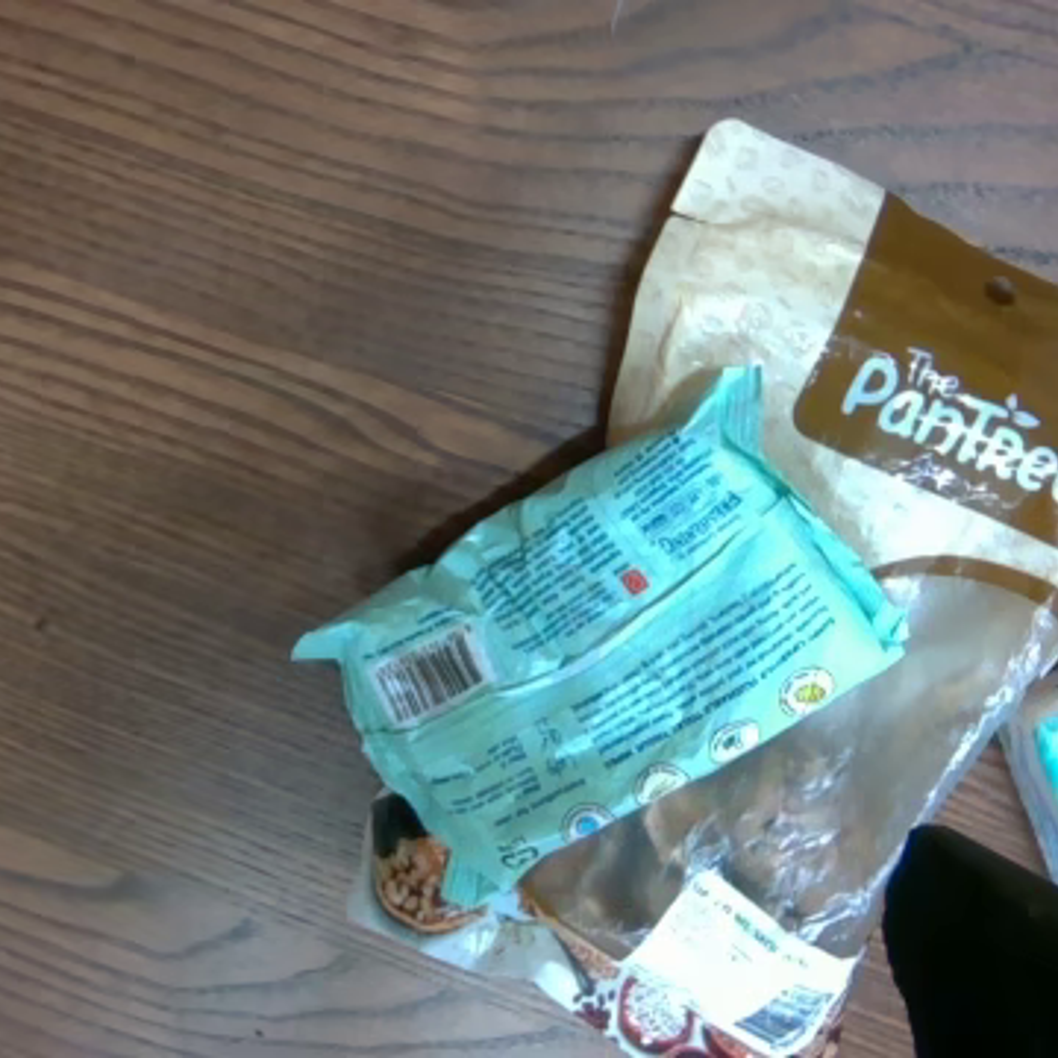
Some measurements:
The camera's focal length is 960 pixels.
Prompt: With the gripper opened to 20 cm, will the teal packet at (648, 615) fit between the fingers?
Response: yes

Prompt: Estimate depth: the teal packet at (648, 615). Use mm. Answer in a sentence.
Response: From where the picture was taken, the teal packet at (648, 615) is about 214 mm away.

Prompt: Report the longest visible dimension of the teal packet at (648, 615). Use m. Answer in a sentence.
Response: The length of the teal packet at (648, 615) is about 0.115 m.

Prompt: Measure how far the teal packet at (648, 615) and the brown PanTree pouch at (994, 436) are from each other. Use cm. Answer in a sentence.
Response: The actual distance between the teal packet at (648, 615) and the brown PanTree pouch at (994, 436) is close to 8.4 cm.

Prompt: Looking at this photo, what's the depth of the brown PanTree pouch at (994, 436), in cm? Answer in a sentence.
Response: The distance from the camera to the brown PanTree pouch at (994, 436) is 20.6 cm.

